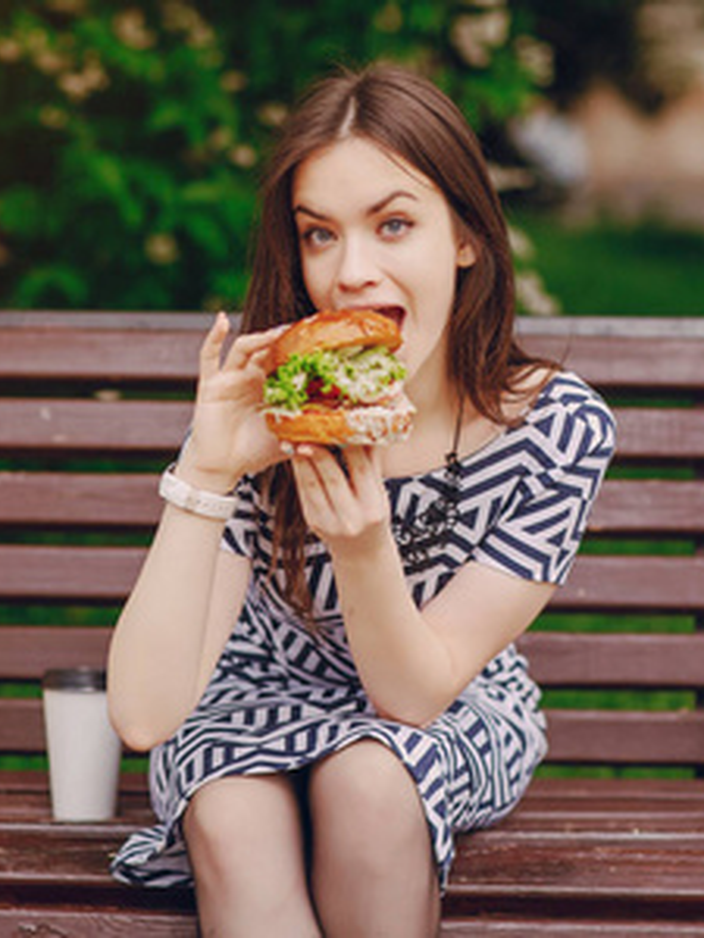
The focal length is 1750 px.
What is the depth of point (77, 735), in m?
2.89
